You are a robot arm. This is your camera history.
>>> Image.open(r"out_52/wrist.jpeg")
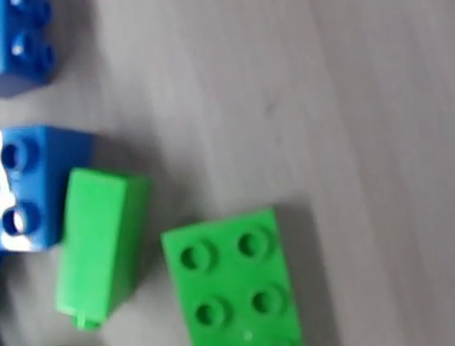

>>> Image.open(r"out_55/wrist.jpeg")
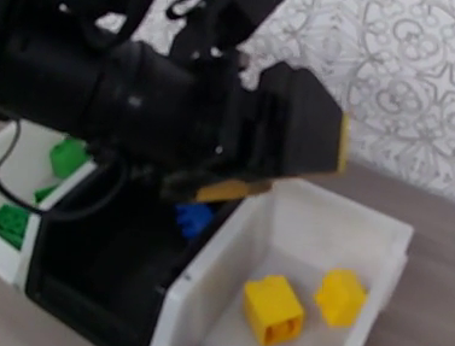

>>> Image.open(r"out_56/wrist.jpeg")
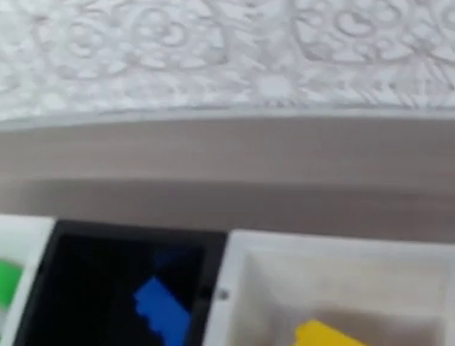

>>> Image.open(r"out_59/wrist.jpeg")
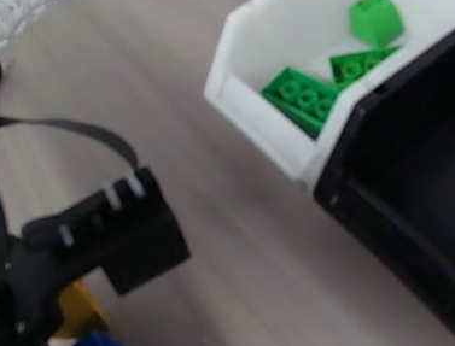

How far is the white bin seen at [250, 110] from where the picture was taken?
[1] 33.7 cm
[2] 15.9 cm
1
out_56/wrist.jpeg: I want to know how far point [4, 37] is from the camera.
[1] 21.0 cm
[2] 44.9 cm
2
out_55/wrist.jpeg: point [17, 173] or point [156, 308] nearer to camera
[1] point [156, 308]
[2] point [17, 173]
1
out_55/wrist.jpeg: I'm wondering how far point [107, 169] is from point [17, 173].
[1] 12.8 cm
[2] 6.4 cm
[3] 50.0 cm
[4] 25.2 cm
1
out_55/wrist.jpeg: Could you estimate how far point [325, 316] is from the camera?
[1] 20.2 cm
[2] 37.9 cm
2
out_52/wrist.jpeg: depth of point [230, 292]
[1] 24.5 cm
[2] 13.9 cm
2
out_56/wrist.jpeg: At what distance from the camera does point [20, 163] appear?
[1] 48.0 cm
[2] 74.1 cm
1
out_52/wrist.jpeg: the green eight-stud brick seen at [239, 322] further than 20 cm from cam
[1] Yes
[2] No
2
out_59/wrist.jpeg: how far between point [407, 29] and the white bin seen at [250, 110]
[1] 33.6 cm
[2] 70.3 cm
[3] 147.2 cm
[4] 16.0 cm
4
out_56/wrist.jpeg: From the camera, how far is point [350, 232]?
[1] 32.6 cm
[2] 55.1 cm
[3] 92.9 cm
1
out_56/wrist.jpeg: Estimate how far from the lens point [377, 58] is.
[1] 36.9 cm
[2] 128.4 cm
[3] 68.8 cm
1
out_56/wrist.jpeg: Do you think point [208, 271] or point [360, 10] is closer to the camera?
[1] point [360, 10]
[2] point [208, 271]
2
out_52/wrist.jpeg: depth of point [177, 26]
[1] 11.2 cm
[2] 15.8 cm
2
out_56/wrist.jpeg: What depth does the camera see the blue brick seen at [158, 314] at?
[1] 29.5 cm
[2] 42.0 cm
1
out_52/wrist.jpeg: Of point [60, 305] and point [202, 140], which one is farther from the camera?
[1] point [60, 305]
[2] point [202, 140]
2
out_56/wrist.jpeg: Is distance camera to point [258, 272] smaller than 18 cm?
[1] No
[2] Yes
1
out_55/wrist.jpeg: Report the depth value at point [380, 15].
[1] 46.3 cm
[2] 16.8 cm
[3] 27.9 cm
1
